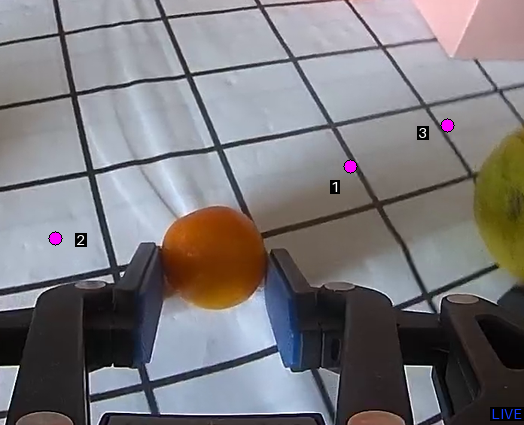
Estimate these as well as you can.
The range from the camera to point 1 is 0.212 meters.
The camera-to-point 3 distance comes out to 0.234 meters.
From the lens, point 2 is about 0.175 meters away.
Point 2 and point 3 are 0.165 meters apart.
